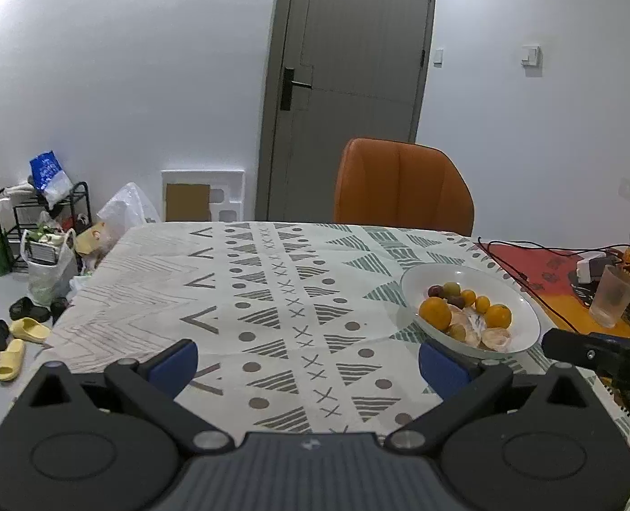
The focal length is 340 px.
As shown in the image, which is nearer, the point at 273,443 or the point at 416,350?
the point at 273,443

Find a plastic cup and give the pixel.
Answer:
[612,295]

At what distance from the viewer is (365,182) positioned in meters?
0.864

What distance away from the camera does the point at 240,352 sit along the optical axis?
0.326 metres

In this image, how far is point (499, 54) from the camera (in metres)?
1.063

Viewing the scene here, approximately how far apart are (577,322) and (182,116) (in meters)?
1.778

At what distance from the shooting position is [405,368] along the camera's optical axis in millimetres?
331

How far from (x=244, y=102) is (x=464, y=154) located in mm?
1111

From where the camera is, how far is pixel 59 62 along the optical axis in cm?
118.7

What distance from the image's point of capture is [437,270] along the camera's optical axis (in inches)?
18.67

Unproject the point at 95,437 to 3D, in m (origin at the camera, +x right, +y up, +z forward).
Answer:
(-0.044, -0.037, 0.050)

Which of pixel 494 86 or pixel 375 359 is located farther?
pixel 494 86

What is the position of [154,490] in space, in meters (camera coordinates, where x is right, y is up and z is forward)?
(-0.026, -0.039, 0.041)

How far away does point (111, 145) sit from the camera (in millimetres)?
1492

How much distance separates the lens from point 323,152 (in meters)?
1.764

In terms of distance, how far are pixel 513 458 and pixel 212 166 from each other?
1.808 m

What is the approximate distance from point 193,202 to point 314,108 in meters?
0.808

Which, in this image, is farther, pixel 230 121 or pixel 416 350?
pixel 230 121

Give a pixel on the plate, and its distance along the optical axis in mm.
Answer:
(431, 277), 466 mm
